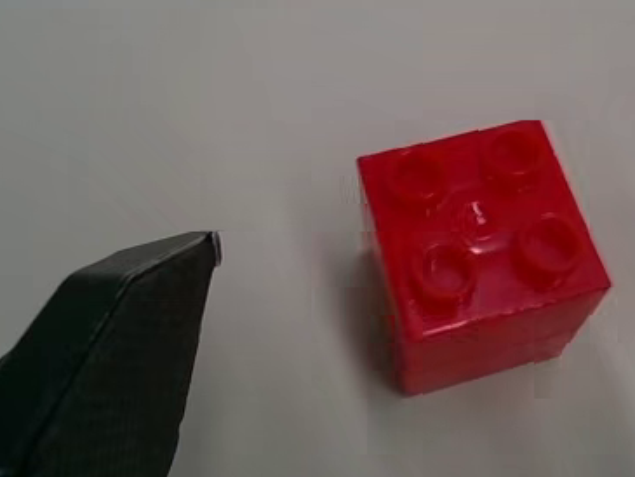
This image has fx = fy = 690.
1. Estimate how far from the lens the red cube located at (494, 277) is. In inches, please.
About 3.9 in from the camera.
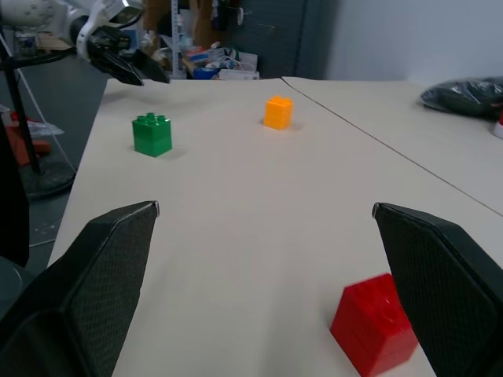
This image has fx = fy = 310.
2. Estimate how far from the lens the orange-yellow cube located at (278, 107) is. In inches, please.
About 17.4 in from the camera.
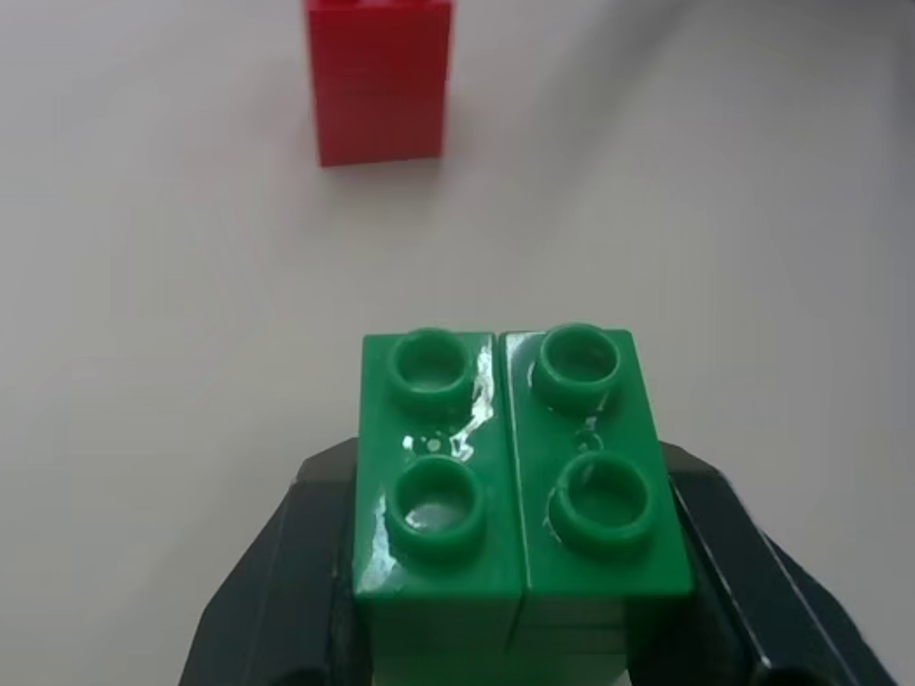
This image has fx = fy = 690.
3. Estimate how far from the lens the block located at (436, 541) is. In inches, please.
About 2.6 in from the camera.
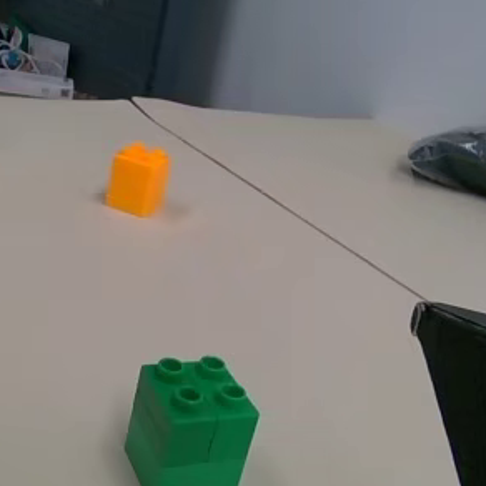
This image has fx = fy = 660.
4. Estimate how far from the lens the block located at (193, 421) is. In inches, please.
About 7.8 in from the camera.
